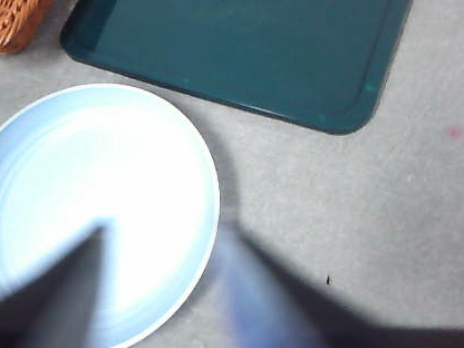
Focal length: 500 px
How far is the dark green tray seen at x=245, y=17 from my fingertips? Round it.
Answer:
approximately 32 cm
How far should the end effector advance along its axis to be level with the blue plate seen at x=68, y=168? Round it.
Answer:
approximately 25 cm
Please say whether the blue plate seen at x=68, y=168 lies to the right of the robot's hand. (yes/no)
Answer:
no
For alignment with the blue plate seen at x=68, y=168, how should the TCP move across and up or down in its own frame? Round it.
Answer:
left 8 cm; down 10 cm
